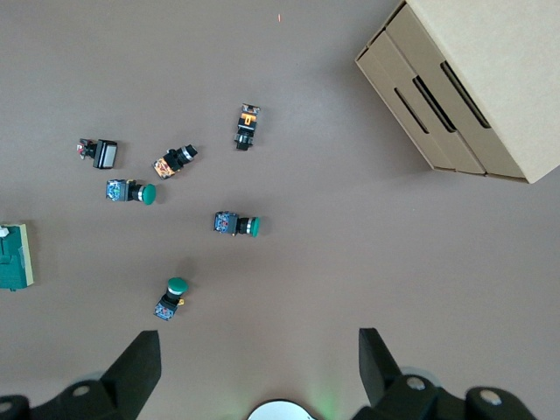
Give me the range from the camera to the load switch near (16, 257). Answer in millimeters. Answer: 613 mm from the camera.
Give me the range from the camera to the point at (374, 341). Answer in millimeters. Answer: 132 mm from the camera.
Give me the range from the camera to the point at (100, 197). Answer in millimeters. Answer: 627 mm from the camera.
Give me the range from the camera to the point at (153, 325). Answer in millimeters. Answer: 677 mm from the camera.
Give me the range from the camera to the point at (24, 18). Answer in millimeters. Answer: 571 mm from the camera.
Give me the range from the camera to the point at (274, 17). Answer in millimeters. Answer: 571 mm from the camera.
